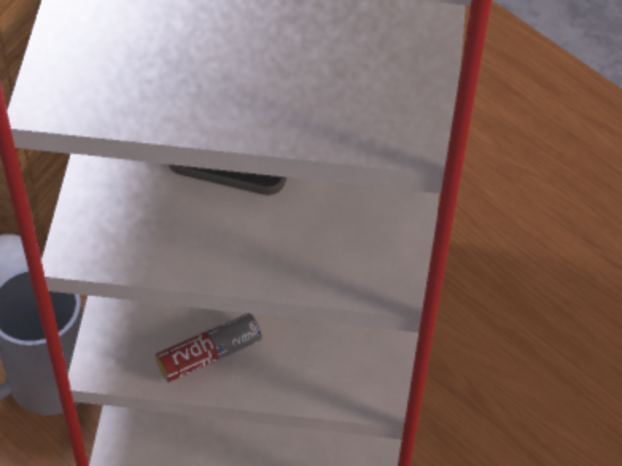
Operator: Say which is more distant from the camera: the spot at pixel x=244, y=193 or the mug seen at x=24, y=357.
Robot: It's the mug seen at x=24, y=357.
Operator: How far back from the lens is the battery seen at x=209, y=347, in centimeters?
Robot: Its depth is about 96.8 centimeters.
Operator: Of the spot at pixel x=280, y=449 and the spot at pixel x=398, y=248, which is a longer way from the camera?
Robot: It would be the spot at pixel x=280, y=449.
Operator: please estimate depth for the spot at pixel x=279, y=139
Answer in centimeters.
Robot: The spot at pixel x=279, y=139 sits about 74.4 centimeters away.
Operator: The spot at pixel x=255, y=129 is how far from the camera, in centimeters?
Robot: It's about 74.7 centimeters away.
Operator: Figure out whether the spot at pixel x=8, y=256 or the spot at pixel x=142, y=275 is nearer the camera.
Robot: The closer one is the spot at pixel x=142, y=275.
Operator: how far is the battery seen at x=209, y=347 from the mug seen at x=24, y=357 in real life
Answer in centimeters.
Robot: Best guess: 16.7 centimeters.
